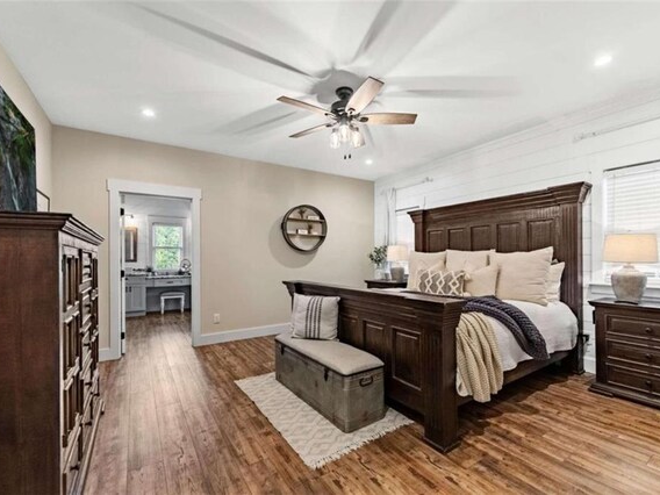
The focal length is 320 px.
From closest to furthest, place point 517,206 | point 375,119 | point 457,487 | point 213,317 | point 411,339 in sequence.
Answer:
point 457,487 < point 411,339 < point 375,119 < point 517,206 < point 213,317

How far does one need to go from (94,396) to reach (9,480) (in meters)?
1.42

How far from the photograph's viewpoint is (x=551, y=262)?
3430mm

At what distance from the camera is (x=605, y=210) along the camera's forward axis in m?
3.25

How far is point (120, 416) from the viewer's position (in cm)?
260

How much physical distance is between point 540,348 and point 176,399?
10.4ft

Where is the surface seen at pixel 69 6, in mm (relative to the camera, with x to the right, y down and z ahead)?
(-1590, -1474, 2024)

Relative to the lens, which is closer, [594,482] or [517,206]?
[594,482]

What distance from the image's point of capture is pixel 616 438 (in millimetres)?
2117

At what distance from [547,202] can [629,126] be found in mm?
975

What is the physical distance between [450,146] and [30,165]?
4.61 meters

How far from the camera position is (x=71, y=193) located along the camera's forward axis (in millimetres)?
3917

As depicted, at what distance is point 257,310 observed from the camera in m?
5.12

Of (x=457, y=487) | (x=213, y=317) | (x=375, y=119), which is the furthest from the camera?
(x=213, y=317)

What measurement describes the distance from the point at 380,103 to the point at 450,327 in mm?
2305

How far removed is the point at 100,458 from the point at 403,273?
435cm

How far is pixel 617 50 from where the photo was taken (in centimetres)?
236

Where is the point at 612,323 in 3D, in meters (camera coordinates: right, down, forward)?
(2.52, 0.68, 2.78)

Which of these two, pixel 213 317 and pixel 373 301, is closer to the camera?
pixel 373 301

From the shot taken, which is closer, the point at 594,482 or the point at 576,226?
the point at 594,482

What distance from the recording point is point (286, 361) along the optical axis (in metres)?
3.04

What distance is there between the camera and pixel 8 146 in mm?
2347

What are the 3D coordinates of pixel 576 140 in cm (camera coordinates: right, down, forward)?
(272, -118, 344)
